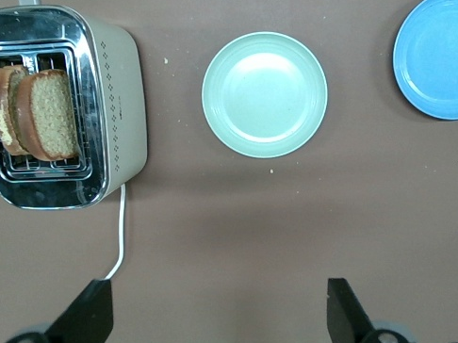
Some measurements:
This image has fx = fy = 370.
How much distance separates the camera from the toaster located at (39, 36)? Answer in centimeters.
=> 42.2 cm
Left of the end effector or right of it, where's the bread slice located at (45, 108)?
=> left
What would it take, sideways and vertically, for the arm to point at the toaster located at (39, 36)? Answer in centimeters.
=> left 22.9 cm / up 17.0 cm
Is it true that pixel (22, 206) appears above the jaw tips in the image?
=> yes
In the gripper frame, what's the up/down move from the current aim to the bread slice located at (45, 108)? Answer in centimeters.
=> up 8.5 cm
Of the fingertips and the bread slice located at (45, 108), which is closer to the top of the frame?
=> the bread slice located at (45, 108)
